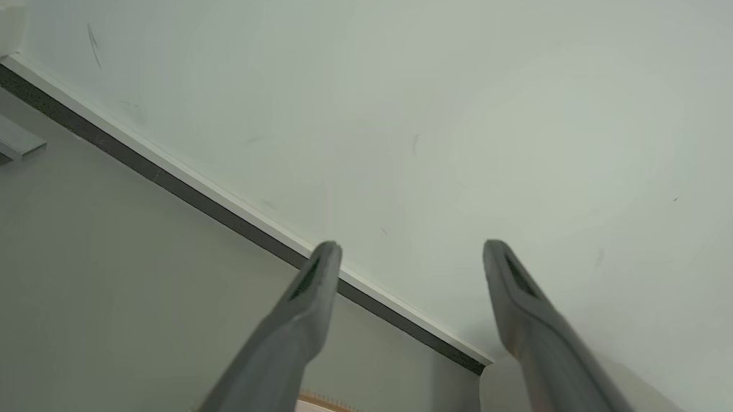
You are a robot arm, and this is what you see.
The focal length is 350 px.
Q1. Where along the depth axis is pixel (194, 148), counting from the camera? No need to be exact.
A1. 25 inches.

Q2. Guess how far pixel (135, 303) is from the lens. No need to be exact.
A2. 21 inches.

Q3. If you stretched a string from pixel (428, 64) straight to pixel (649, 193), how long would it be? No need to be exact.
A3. 17 inches.

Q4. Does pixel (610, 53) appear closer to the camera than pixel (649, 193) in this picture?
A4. Yes.

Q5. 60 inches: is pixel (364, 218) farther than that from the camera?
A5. No.

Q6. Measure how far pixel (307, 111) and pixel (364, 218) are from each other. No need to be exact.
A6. 9 inches.

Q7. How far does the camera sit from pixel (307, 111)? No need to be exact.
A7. 23 inches.

